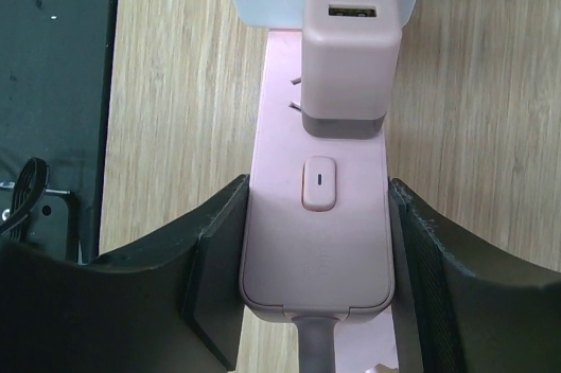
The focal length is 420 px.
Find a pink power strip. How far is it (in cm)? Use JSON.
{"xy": [318, 249], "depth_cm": 12.0}
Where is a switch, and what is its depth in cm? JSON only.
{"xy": [318, 198], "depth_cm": 12.6}
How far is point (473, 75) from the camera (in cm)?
23.2
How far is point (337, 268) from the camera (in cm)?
11.7
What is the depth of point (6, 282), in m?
0.040
